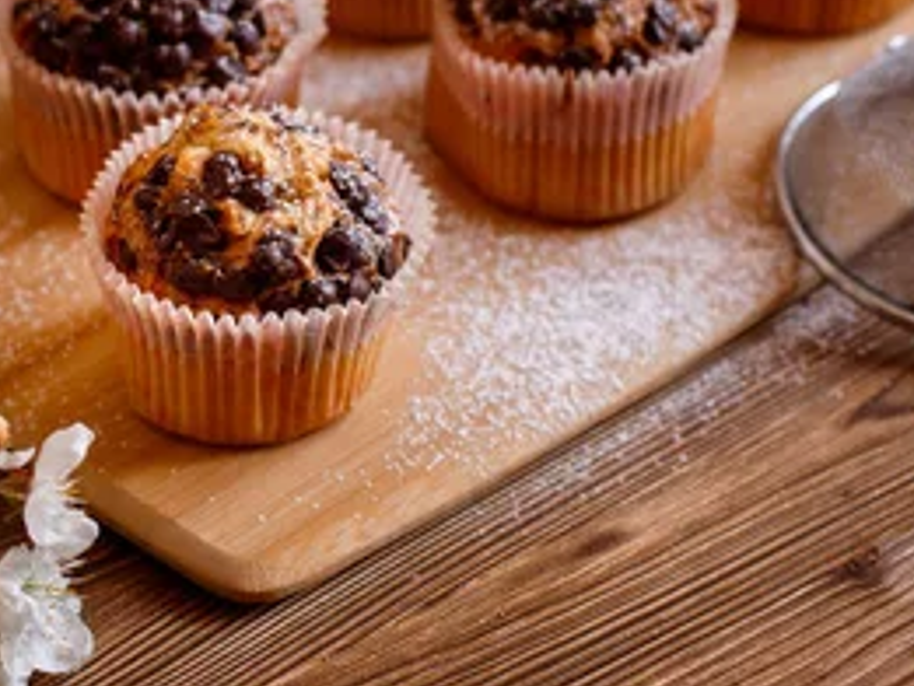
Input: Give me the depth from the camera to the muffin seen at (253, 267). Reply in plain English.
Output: The muffin seen at (253, 267) appears at a camera distance of 27.4 inches.
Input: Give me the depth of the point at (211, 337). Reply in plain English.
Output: The point at (211, 337) appears at a camera distance of 27.4 inches.
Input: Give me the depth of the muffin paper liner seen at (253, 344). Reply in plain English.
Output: The muffin paper liner seen at (253, 344) appears at a camera distance of 27.4 inches.
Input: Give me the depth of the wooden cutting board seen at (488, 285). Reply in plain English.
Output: The wooden cutting board seen at (488, 285) appears at a camera distance of 29.8 inches.
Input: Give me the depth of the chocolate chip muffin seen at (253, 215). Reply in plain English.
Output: The chocolate chip muffin seen at (253, 215) appears at a camera distance of 27.6 inches.
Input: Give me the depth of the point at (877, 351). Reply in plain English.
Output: The point at (877, 351) appears at a camera distance of 29.2 inches.
